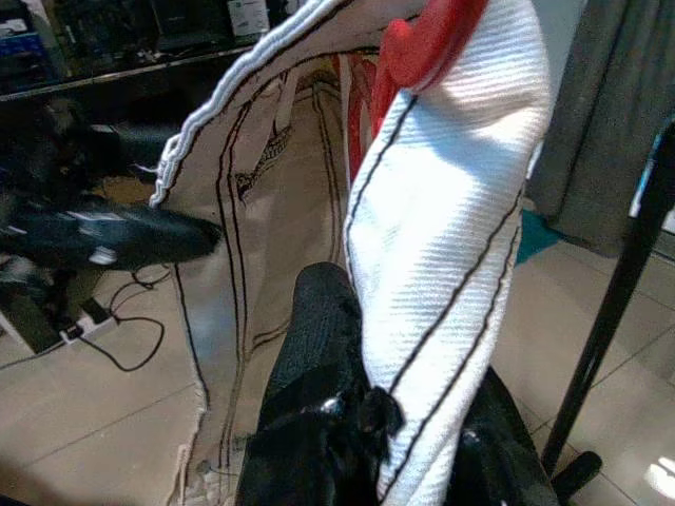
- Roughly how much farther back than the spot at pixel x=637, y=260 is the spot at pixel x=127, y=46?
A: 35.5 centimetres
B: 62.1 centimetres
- B
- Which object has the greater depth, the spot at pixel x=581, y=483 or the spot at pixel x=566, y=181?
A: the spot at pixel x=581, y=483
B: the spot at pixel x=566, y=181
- B
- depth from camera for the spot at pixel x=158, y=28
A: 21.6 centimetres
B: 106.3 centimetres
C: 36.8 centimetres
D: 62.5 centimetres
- B
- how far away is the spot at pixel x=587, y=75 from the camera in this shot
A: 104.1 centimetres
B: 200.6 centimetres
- A
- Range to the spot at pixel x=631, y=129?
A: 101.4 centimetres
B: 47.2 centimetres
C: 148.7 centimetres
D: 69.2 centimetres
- A
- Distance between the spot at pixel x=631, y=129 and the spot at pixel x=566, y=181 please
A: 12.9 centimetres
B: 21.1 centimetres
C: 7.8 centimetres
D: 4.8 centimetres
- B
